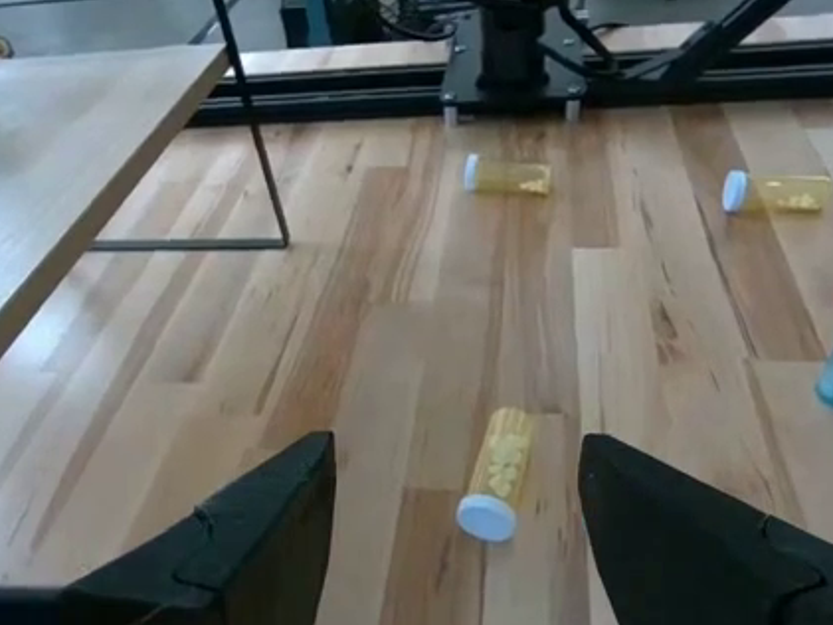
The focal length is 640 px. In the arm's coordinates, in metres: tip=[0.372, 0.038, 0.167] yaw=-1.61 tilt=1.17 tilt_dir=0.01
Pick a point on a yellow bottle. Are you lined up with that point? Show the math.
Yellow bottle: at (497, 469)
Going straight down, the gripper lands: below the image
Error right in the image ≈ 0.009 m
Error up in the image ≈ 0.121 m
Image right, in the arm's axes = (cos(yaw), sin(yaw)) = (cos(-1.61), sin(-1.61)) = (-0.039, -0.999)
Image up, in the arm's axes = (-sin(yaw), cos(yaw)) = (0.999, -0.039)
Move = error right * image right + error up * image up = 0.009 * (-0.039, -0.999) + 0.121 * (0.999, -0.039) = (0.121, -0.014) m
Target = tip + move = (0.372, 0.038) + (0.121, -0.014) = (0.493, 0.024) m
Length of the move = sqrt(0.121^2 + (-0.014)^2) = 0.122 m
Lined up (within 0.02 m)? 0.122 >= 0.02, so no
